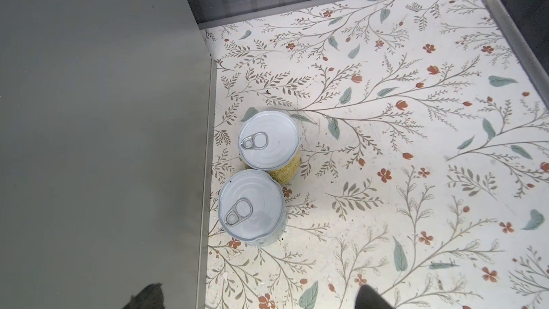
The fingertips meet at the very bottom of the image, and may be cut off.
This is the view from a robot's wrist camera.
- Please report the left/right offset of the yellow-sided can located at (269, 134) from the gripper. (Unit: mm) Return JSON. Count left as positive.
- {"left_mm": -16}
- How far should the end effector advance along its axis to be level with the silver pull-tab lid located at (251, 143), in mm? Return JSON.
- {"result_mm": 197}
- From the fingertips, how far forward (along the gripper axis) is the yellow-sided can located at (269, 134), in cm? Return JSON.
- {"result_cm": 20.1}
